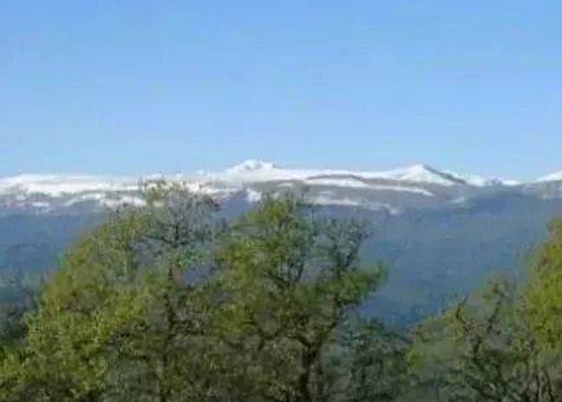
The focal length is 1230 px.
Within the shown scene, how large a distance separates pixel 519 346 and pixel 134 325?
21153mm

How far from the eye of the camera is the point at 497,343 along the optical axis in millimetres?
60686

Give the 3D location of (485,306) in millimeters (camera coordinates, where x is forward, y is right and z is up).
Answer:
(60267, 10054, -5201)

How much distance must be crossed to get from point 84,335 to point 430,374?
68.3 ft

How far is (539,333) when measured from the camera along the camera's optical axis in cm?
5532

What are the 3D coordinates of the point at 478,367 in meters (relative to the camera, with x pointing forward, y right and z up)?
(60.73, 9.82, -8.30)

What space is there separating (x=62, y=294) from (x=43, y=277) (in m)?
4.36

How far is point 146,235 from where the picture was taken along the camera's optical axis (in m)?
49.8

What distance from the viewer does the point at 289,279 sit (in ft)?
174

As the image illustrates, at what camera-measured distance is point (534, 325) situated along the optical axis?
55396 mm

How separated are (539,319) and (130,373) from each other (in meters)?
19.2

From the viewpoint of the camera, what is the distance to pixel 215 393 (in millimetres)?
47491

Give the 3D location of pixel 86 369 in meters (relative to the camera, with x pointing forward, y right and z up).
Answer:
(46.12, -7.35, -6.35)

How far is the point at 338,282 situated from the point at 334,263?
1.16m

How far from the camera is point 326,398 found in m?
53.3

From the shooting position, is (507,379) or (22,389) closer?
(22,389)

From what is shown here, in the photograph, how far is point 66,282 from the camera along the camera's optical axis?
4969cm

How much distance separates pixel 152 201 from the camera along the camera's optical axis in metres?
50.3

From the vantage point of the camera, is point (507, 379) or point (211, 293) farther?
point (507, 379)

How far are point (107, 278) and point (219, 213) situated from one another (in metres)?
6.54
